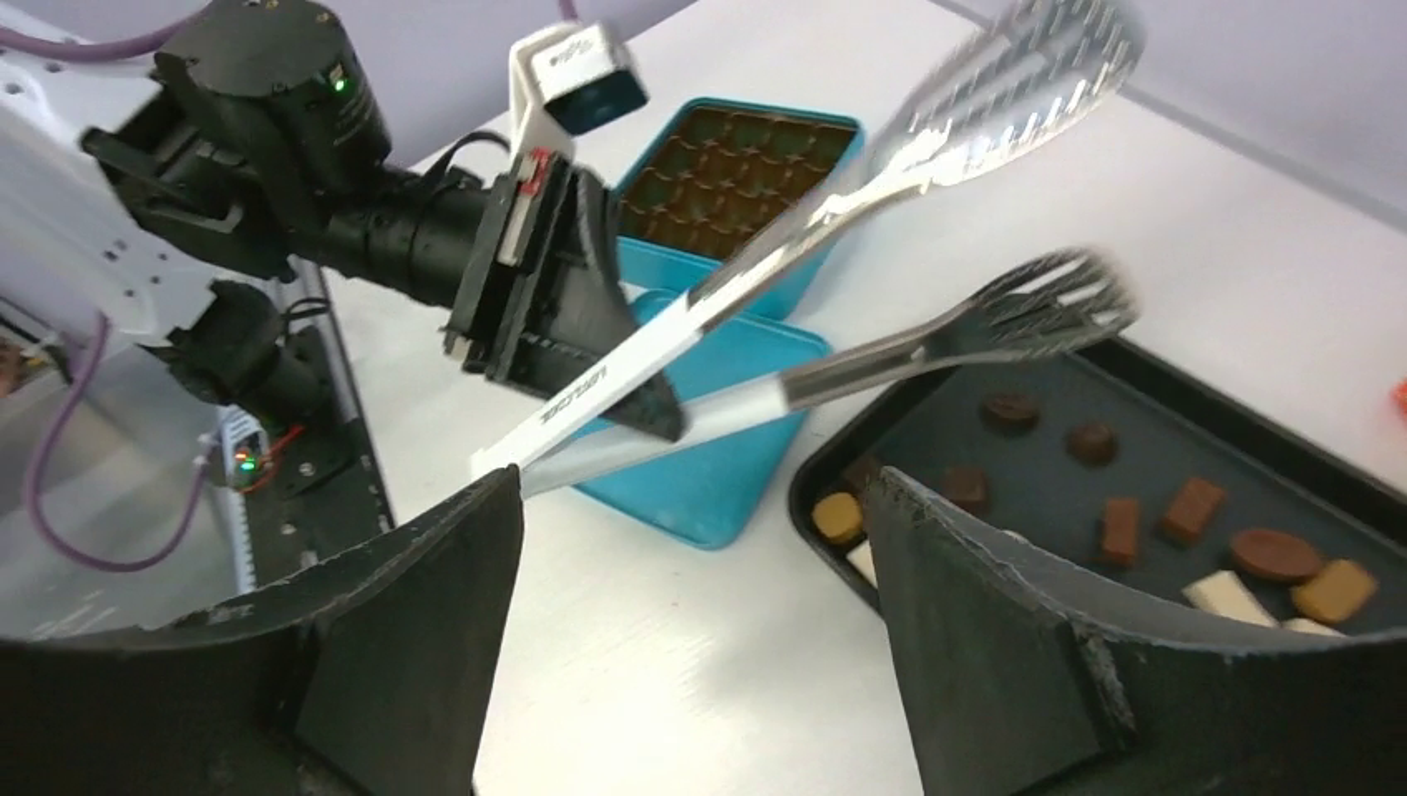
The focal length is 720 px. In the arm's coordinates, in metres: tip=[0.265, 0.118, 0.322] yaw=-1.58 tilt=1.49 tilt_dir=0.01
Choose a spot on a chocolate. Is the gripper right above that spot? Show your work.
Chocolate: at (1273, 554)
Where the gripper would land: (831, 736)
Offset right in the image ≈ 0.240 m
Offset up in the image ≈ 0.075 m
Image right, in the arm's axes = (cos(yaw), sin(yaw)) = (cos(-1.58), sin(-1.58)) = (-0.009, -1.000)
Image up, in the arm's axes = (-sin(yaw), cos(yaw)) = (1.000, -0.009)
Move = offset right × image right + offset up × image up = 0.240 × (-0.009, -1.000) + 0.075 × (1.000, -0.009) = (0.073, -0.241) m
New position = tip + move = (0.265, 0.118) + (0.073, -0.241) = (0.338, -0.123) m
Distance to move = √(0.073² + (-0.241)²) = 0.252 m
Lined up (within 0.02 m)? 0.252 ≥ 0.02, so no
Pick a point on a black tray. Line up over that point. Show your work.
Black tray: at (1188, 431)
Where the gripper would land: (831, 736)
Offset right in the image ≈ 0.235 m
Offset up in the image ≈ 0.161 m
Image right, in the arm's axes = (cos(yaw), sin(yaw)) = (cos(-1.58), sin(-1.58)) = (-0.009, -1.000)
Image up, in the arm's axes = (-sin(yaw), cos(yaw)) = (1.000, -0.009)
Move = offset right × image right + offset up × image up = 0.235 × (-0.009, -1.000) + 0.161 × (1.000, -0.009) = (0.159, -0.236) m
New position = tip + move = (0.265, 0.118) + (0.159, -0.236) = (0.424, -0.118) m
Distance to move = √(0.159² + (-0.236)²) = 0.285 m
Lined up to begin with (within 0.02 m)? 0.285 ≥ 0.02, so no
